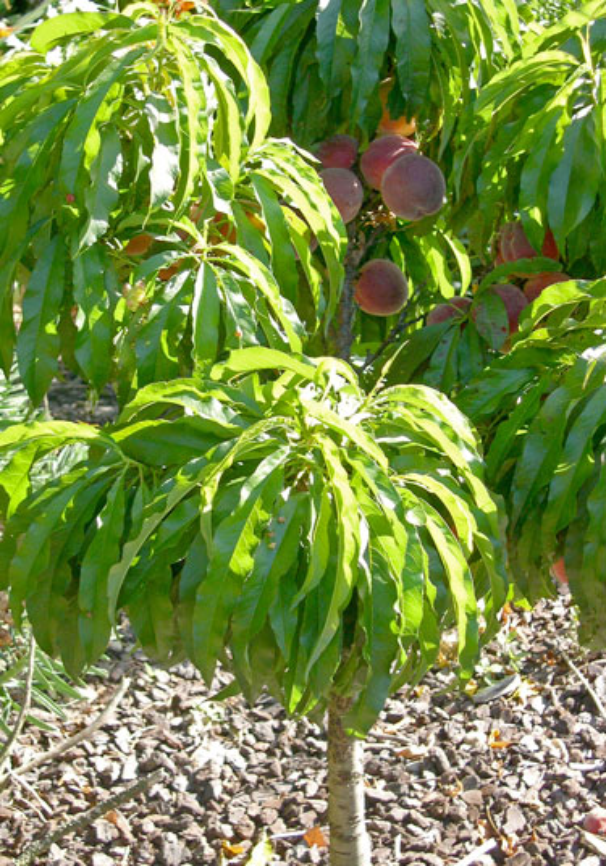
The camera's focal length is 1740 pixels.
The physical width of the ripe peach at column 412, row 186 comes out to 0.06 metres.
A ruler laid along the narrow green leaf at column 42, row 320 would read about 0.15 metres.
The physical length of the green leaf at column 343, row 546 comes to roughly 0.17 metres.
